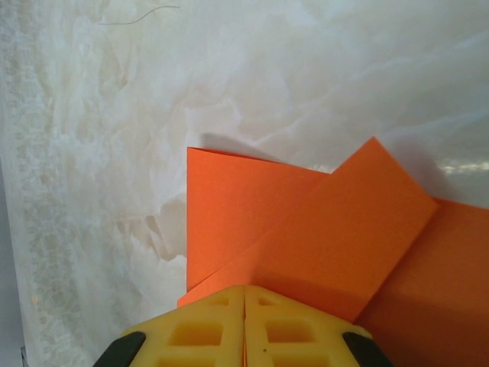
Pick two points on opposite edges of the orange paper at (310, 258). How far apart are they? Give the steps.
Physical size ≈ 2.9 cm
Opposite edges: (278, 222), (359, 312)
Size in the image = √((359 - 278)² + (312 - 222)²) = 121 px
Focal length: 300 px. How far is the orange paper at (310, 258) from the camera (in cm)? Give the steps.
Distance from the camera = focal length × physical size / size in the image = 300 × 2.9 / 121 = 7.2 cm
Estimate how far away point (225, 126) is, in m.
0.098
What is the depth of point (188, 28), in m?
0.105
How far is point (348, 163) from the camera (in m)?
0.067
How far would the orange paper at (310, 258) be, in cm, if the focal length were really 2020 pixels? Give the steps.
Distance from the camera = focal length × physical size / size in the image = 2020 × 2.9 / 121 = 48.4 cm
